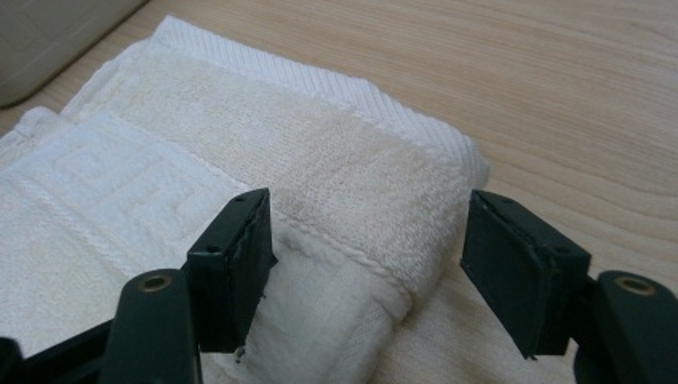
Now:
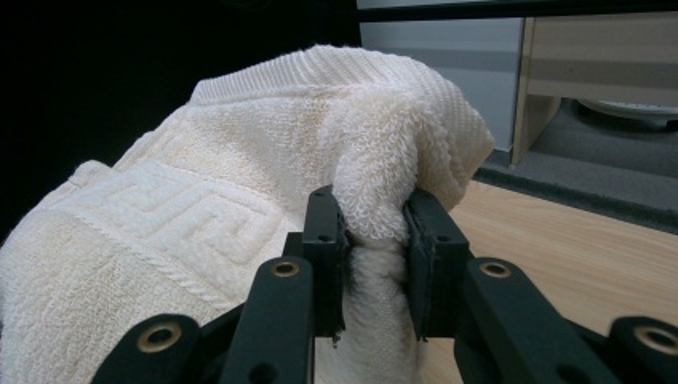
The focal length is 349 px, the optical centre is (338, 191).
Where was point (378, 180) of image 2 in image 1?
moved
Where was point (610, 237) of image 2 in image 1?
out of view
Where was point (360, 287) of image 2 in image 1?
moved
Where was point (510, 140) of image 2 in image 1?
out of view
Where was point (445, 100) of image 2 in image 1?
moved
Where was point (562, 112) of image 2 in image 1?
out of view
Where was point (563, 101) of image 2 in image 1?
out of view
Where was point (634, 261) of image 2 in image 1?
out of view
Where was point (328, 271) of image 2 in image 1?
on the gripper
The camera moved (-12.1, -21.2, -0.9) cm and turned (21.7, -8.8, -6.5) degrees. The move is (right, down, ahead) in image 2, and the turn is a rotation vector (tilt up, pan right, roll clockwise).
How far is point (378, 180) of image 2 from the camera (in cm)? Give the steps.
In image 1: it moved, so can't triangulate
Depth by eye ≈ 8.7 cm
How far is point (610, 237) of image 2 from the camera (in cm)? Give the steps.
In image 1: out of view, so can't triangulate
Depth by eye ≈ 39.0 cm
